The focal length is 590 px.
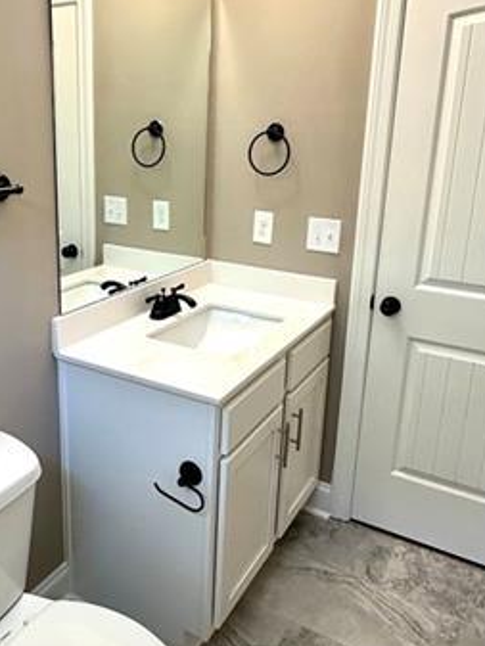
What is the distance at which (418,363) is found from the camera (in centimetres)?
214

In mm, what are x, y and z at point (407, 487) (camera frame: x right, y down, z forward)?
(580, 582, 2297)

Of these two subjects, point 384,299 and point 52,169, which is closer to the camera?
point 52,169

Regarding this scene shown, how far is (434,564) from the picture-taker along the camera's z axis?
2276 millimetres

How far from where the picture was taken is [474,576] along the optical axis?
225 centimetres

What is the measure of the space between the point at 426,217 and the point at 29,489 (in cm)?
145

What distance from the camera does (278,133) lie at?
207cm

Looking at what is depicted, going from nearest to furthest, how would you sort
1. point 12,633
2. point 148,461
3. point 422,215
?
point 12,633 → point 148,461 → point 422,215

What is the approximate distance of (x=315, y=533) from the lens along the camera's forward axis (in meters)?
2.36

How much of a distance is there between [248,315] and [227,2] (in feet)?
3.72

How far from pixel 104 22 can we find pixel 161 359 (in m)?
0.99

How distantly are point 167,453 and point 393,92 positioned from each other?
4.33ft

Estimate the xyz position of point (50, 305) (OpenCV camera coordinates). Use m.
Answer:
(-0.55, -0.06, 1.62)

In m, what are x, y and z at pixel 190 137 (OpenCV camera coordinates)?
(-0.20, -0.70, 2.12)

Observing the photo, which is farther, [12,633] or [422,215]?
[422,215]

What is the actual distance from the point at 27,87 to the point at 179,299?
0.88 m

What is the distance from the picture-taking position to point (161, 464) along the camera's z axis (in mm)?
1583

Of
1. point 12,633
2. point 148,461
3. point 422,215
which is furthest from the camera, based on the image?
point 422,215

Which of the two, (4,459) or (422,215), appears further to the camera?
(422,215)

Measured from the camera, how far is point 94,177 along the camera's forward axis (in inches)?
67.5

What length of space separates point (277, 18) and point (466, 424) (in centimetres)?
154

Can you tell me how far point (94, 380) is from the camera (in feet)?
5.34

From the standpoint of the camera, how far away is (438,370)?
2118 mm
